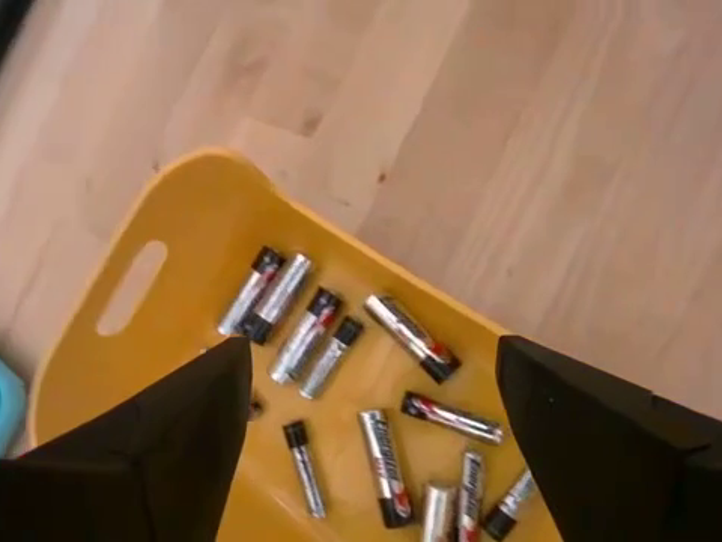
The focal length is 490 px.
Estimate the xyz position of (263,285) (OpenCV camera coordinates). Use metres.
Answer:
(-0.045, 0.007, 0.221)

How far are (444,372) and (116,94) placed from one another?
0.844 ft

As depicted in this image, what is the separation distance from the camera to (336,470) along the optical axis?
21.9 cm

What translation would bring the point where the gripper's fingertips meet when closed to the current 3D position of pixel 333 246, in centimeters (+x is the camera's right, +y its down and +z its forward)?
(-1.5, -3.1, 9.5)

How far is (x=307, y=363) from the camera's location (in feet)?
0.728

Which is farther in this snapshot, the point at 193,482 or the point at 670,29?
the point at 670,29

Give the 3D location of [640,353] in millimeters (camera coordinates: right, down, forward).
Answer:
(112, 33, 202)

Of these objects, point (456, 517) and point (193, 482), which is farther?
point (456, 517)

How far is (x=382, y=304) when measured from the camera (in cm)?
20.2

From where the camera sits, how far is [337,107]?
25.4 cm

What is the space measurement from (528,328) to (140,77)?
263 mm

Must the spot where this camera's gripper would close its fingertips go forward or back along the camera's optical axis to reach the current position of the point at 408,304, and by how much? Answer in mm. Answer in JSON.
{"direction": "forward", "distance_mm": 97}

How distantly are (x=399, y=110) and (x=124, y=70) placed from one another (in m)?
0.179

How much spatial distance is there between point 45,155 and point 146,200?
180mm

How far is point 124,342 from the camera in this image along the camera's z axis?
20.1 centimetres

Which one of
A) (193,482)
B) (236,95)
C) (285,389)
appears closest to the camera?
(193,482)

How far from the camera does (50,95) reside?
0.307 m

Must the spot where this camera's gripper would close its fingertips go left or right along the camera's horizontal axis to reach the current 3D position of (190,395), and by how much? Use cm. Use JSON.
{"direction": "left", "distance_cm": 3.0}

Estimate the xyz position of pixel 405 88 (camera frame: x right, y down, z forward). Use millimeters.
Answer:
(22, -92, 247)

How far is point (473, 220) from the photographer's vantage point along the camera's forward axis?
227 mm

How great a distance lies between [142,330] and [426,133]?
16.1cm

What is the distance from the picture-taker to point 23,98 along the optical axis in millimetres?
313

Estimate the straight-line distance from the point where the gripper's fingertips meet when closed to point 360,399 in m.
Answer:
0.113

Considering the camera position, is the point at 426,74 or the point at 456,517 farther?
the point at 426,74

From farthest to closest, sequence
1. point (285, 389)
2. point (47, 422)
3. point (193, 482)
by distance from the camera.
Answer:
point (285, 389)
point (47, 422)
point (193, 482)

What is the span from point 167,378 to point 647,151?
0.708 feet

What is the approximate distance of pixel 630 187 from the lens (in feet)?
0.700
